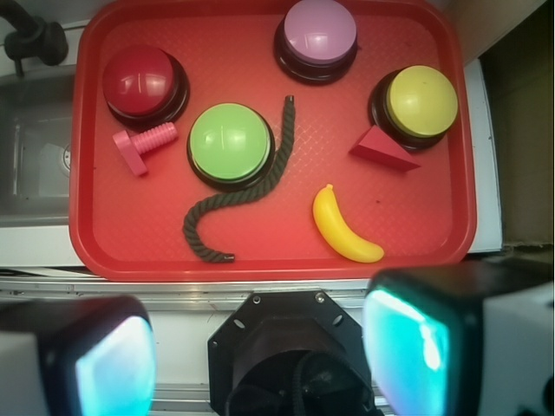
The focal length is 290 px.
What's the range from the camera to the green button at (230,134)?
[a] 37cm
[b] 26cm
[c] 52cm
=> b
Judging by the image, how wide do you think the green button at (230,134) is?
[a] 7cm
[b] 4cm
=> a
